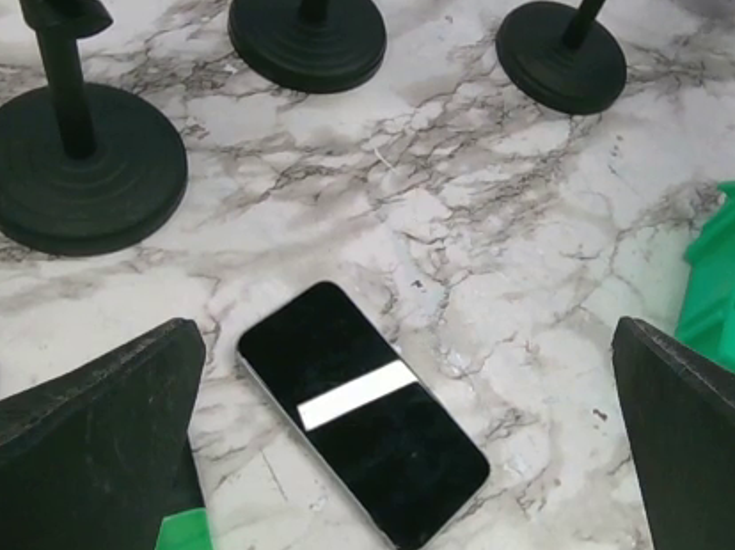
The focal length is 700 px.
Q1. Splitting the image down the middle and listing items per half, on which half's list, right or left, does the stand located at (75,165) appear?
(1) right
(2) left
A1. (2)

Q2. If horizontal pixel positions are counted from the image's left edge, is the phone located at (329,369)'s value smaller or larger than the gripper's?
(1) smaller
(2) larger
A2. (1)

